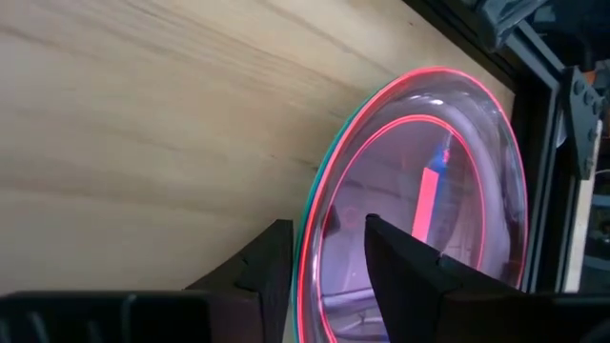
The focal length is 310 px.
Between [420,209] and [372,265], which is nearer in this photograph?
[372,265]

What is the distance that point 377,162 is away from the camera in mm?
134

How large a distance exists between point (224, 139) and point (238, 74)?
0.022 m

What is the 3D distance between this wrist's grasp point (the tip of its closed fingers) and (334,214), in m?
0.013

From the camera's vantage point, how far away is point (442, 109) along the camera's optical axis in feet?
0.498

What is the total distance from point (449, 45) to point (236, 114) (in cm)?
12.9

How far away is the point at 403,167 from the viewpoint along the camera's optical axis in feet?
0.469

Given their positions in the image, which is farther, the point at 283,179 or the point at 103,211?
the point at 283,179

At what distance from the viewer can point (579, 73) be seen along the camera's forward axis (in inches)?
8.16

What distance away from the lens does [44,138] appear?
0.074m

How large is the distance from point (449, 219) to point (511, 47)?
0.105m

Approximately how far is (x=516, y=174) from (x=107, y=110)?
0.659 ft

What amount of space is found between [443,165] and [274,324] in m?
0.122

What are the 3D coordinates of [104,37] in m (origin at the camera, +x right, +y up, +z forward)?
(-0.052, 0.035, 0.079)

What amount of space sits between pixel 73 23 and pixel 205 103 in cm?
3.6

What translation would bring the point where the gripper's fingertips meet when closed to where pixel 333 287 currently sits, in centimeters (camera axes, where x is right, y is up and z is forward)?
(0.1, -2.7, 1.3)

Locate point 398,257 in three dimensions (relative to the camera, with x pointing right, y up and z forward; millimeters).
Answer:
(23, -20, 74)

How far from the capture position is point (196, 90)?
93mm

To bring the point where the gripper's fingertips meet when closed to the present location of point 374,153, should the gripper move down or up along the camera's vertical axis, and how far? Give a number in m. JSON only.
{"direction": "up", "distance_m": 0.027}

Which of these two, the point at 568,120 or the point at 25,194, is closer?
the point at 25,194

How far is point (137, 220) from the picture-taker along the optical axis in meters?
0.086

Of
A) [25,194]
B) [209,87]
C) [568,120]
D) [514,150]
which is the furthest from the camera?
[568,120]

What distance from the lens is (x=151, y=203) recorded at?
0.088 m

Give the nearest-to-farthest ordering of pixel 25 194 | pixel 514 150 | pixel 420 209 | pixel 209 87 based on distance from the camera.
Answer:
pixel 25 194, pixel 209 87, pixel 420 209, pixel 514 150

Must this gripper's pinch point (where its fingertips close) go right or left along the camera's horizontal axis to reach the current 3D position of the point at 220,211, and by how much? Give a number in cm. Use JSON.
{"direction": "left", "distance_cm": 3.7}

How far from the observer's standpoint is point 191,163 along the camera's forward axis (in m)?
0.093

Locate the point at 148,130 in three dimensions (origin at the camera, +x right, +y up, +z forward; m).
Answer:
(-0.044, 0.012, 0.086)
